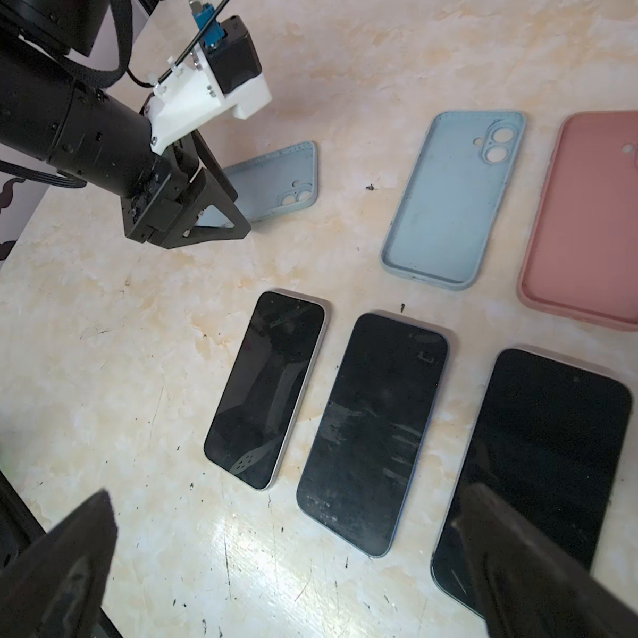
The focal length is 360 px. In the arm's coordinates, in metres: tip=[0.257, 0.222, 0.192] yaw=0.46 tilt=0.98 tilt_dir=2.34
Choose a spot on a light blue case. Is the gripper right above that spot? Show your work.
Light blue case: at (435, 246)
Going straight down, the gripper lands at: (395, 500)
Error right in the image ≈ 0.051 m
Error up in the image ≈ 0.170 m
Image right, in the arm's axes = (cos(yaw), sin(yaw)) = (cos(0.46), sin(0.46)) = (0.896, 0.444)
Image up, in the arm's axes = (-sin(yaw), cos(yaw)) = (-0.444, 0.896)
Move = error right · image right + error up · image up = 0.051 · (0.896, 0.444) + 0.170 · (-0.444, 0.896) = (-0.030, 0.175) m
Target = tip + move = (0.257, 0.222) + (-0.030, 0.175) = (0.227, 0.397) m
Length of the move = √((-0.030)² + 0.175²) = 0.178 m
Lined up (within 0.02 m)? 0.178 ≥ 0.02, so no
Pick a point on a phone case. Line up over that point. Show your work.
Phone case: at (608, 218)
Going straight down, the gripper lands at: (395, 500)
Error right in the image ≈ 0.160 m
Error up in the image ≈ 0.162 m
Image right, in the arm's axes = (cos(yaw), sin(yaw)) = (cos(0.46), sin(0.46)) = (0.896, 0.444)
Image up, in the arm's axes = (-sin(yaw), cos(yaw)) = (-0.444, 0.896)
Move = error right · image right + error up · image up = 0.160 · (0.896, 0.444) + 0.162 · (-0.444, 0.896) = (0.071, 0.216) m
Target = tip + move = (0.257, 0.222) + (0.071, 0.216) = (0.328, 0.438) m
Length of the move = √(0.071² + 0.216²) = 0.227 m
Lined up before the move (within 0.02 m)? 0.227 ≥ 0.02, so no
